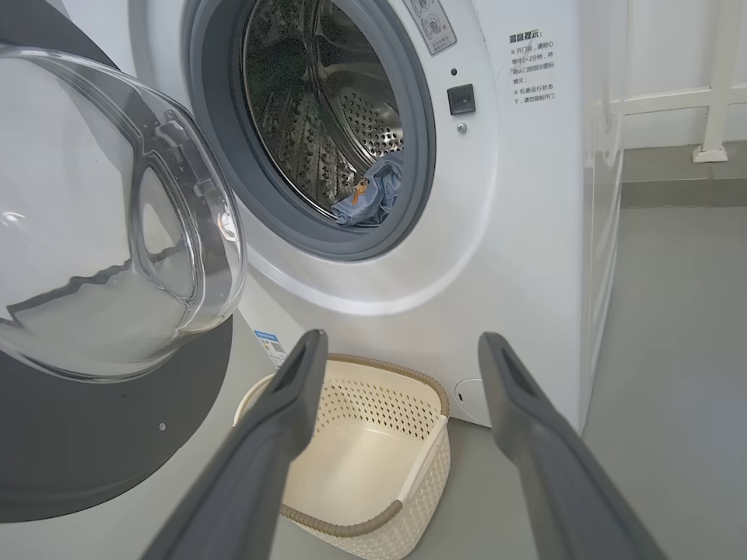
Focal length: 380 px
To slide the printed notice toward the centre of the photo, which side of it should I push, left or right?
right

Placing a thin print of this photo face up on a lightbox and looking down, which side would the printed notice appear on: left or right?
right

